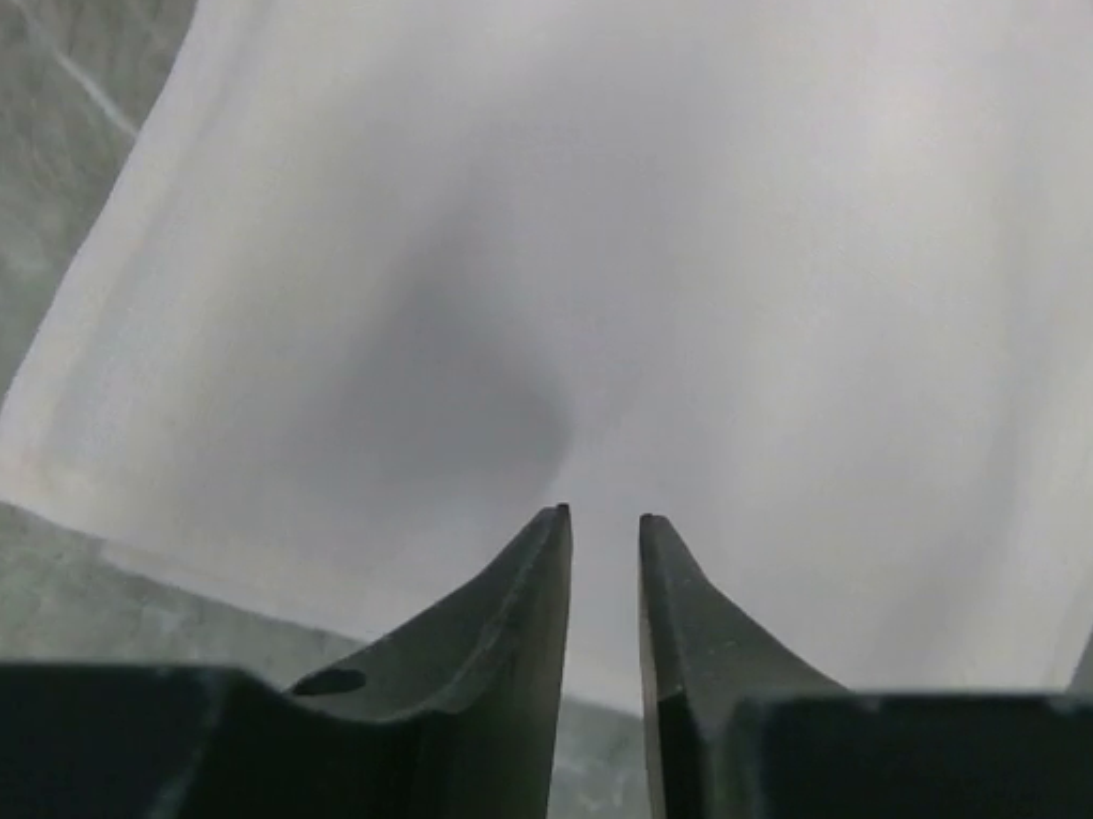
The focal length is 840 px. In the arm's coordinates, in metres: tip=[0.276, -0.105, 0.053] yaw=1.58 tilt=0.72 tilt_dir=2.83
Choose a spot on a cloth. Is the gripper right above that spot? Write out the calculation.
Cloth: at (833, 240)
Going straight down, the gripper lands at: (559, 470)
Gap right in the picture ≈ 0.066 m
Gap up in the picture ≈ 0.052 m
Picture right, in the arm's axes = (cos(yaw), sin(yaw)) = (cos(1.58), sin(1.58)) = (-0.009, 1.000)
Picture up, in the arm's axes = (-sin(yaw), cos(yaw)) = (-1.000, -0.009)
Move = gap right × picture right + gap up × picture up = 0.066 × (-0.009, 1.000) + 0.052 × (-1.000, -0.009) = (-0.053, 0.066) m
Target = tip + move = (0.276, -0.105) + (-0.053, 0.066) = (0.223, -0.039) m
Distance to move = √((-0.053)² + 0.066²) = 0.085 m
Lined up (within 0.02 m)? 0.085 ≥ 0.02, so no
